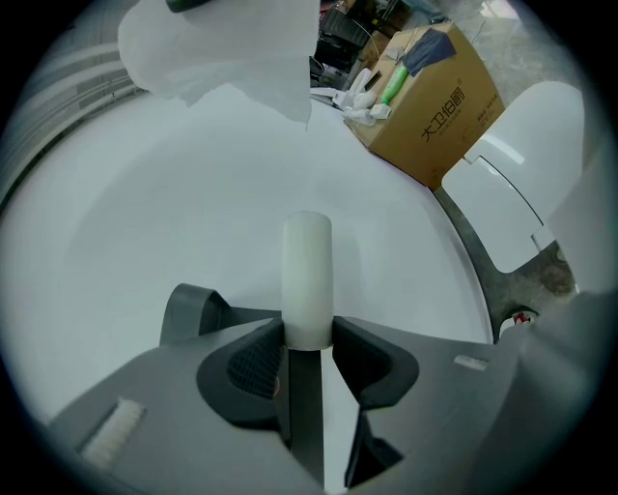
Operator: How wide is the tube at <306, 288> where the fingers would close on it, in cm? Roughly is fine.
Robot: 4
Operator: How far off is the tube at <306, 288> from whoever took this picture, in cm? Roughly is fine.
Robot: 10
